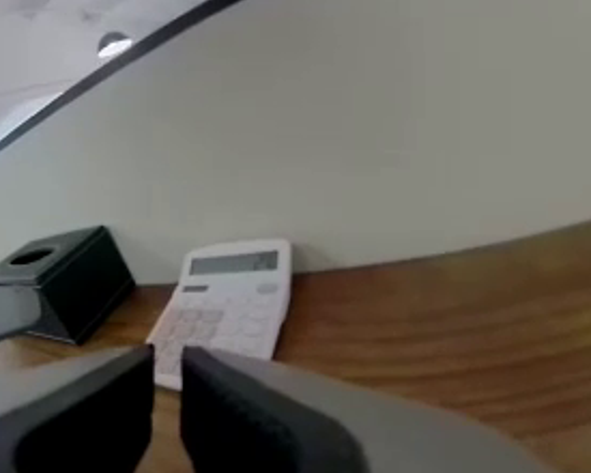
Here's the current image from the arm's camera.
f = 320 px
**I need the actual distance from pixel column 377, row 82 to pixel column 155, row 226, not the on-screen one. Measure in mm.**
270 millimetres.

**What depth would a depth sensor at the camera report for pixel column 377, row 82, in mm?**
241 millimetres.

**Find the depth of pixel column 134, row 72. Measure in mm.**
255 millimetres.

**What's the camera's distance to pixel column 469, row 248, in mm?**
301 millimetres.

